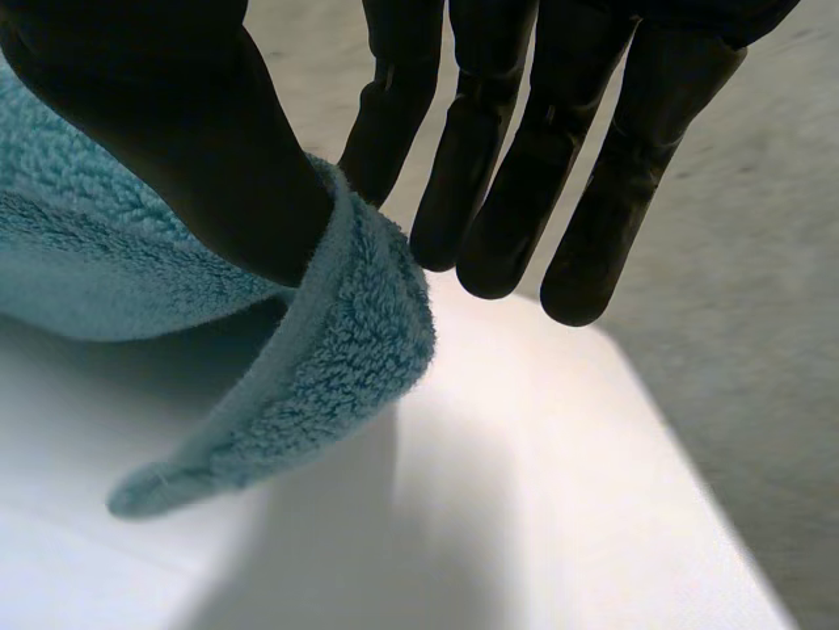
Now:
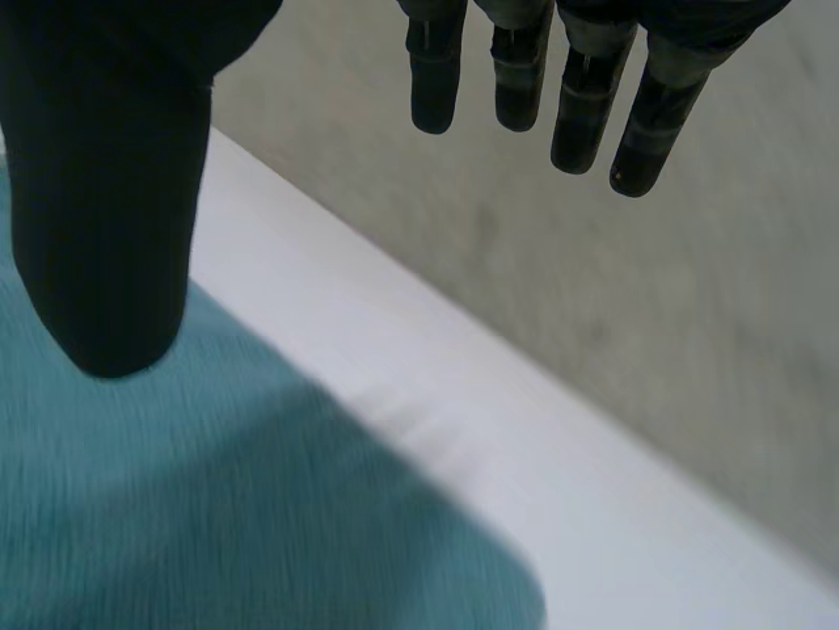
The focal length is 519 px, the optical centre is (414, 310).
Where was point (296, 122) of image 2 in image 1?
out of view
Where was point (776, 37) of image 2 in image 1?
out of view
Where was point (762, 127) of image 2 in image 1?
out of view
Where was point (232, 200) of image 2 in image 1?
out of view
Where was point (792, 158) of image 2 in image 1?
out of view
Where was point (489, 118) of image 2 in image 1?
out of view
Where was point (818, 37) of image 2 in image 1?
out of view
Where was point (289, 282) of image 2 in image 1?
out of view
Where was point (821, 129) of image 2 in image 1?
out of view
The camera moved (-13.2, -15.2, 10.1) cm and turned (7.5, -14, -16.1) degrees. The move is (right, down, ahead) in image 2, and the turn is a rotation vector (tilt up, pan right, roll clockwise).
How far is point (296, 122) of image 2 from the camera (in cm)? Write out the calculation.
Same point in image 1: out of view, so can't triangulate
Depth by eye ≈ 72.3 cm
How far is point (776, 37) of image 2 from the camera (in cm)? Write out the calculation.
Same point in image 1: out of view, so can't triangulate
Depth by eye ≈ 48.8 cm
